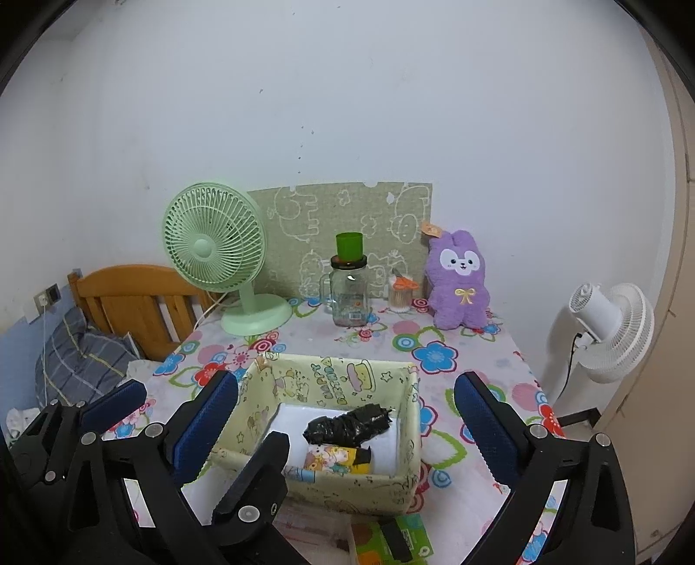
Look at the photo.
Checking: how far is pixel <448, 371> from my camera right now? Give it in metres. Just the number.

0.411

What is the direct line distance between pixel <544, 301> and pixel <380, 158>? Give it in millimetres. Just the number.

597

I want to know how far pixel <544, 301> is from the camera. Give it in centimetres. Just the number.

62.0

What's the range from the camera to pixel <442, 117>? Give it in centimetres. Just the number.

46.6

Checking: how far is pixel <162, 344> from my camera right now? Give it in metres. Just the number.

0.822

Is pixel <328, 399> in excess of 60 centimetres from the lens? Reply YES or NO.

NO

